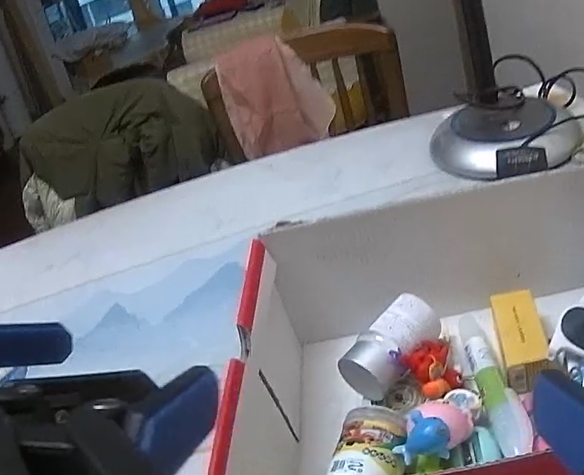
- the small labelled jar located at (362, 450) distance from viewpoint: 30.4 cm.
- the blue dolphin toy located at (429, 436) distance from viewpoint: 28.7 cm.
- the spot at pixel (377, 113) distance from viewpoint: 133.3 cm.
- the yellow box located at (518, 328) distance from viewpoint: 35.5 cm.
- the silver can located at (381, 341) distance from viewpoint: 35.2 cm.
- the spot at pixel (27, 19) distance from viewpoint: 442.4 cm.
